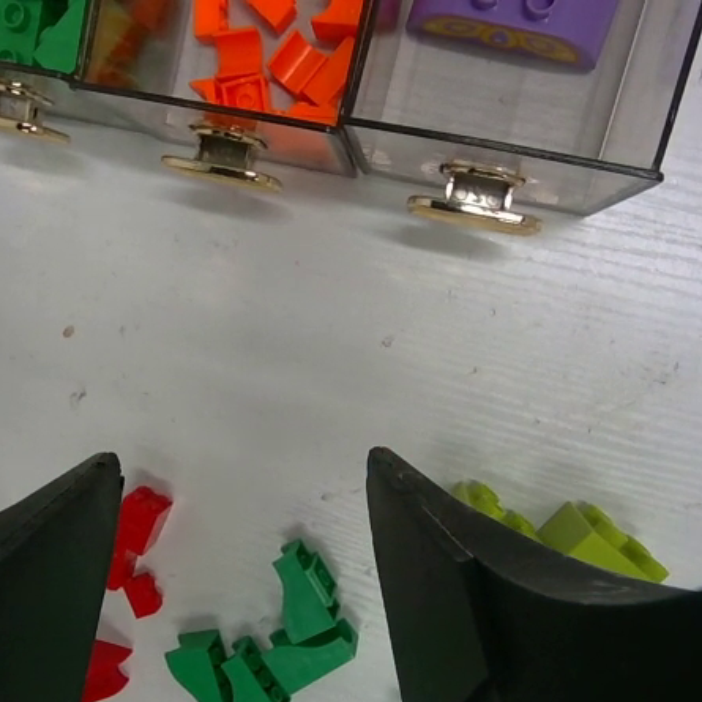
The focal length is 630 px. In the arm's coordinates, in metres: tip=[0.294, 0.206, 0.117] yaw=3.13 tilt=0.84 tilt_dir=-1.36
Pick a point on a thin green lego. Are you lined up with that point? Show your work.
Thin green lego: pixel (196, 661)
Spot straight below the gripper: (308, 418)
Gap right in the image ~ -0.044 m
Gap up in the image ~ -0.096 m
Image right, in the arm's axes = (cos(yaw), sin(yaw)) = (cos(3.13), sin(3.13)) = (-1.000, 0.012)
Image up, in the arm's axes = (-sin(yaw), cos(yaw)) = (-0.012, -1.000)
Move = gap right * image right + gap up * image up = -0.044 * (-1.000, 0.012) + (-0.096) * (-0.012, -1.000) = (0.045, 0.095) m
Target = tip + move = (0.294, 0.206) + (0.045, 0.095) = (0.339, 0.301) m
Distance to move = sqrt(0.045**2 + 0.095**2) = 0.105 m
Lined up (within 0.02 m)? 0.105 >= 0.02, so no
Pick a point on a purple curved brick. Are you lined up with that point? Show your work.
Purple curved brick: pixel (565, 32)
Spot straight below the gripper: (308, 418)
Gap right in the image ~ 0.085 m
Gap up in the image ~ 0.123 m
Image right, in the arm's axes = (cos(yaw), sin(yaw)) = (cos(3.13), sin(3.13)) = (-1.000, 0.012)
Image up, in the arm's axes = (-sin(yaw), cos(yaw)) = (-0.012, -1.000)
Move = gap right * image right + gap up * image up = 0.085 * (-1.000, 0.012) + 0.123 * (-0.012, -1.000) = (-0.086, -0.122) m
Target = tip + move = (0.294, 0.206) + (-0.086, -0.122) = (0.208, 0.084) m
Distance to move = sqrt((-0.086)**2 + (-0.122)**2) = 0.149 m
Lined up (within 0.02 m)? 0.149 >= 0.02, so no
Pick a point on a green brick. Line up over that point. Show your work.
Green brick: pixel (302, 663)
Spot straight below the gripper: (308, 418)
Gap right in the image ~ -0.001 m
Gap up in the image ~ -0.092 m
Image right, in the arm's axes = (cos(yaw), sin(yaw)) = (cos(3.13), sin(3.13)) = (-1.000, 0.012)
Image up, in the arm's axes = (-sin(yaw), cos(yaw)) = (-0.012, -1.000)
Move = gap right * image right + gap up * image up = -0.001 * (-1.000, 0.012) + (-0.092) * (-0.012, -1.000) = (0.002, 0.092) m
Target = tip + move = (0.294, 0.206) + (0.002, 0.092) = (0.296, 0.298) m
Distance to move = sqrt(0.002**2 + 0.092**2) = 0.092 m
Lined up before moving (within 0.02 m)? 0.092 >= 0.02, so no
